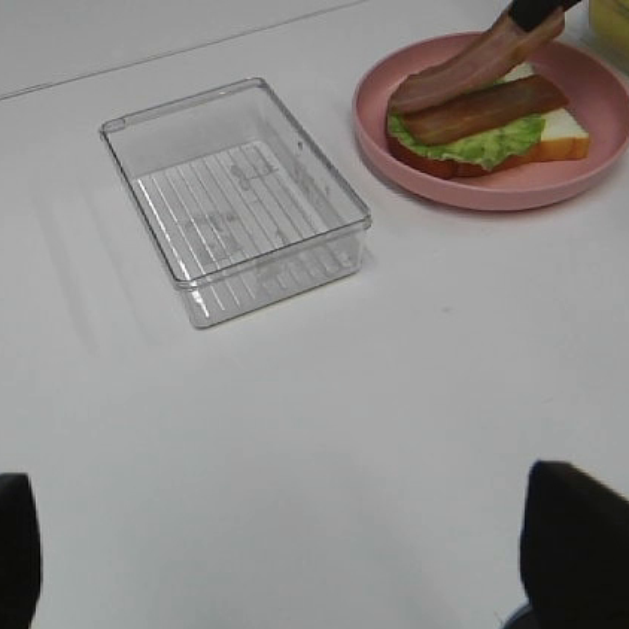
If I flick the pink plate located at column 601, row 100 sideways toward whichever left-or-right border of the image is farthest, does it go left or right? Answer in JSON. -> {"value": "left"}
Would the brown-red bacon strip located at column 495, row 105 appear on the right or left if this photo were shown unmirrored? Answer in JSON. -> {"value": "right"}
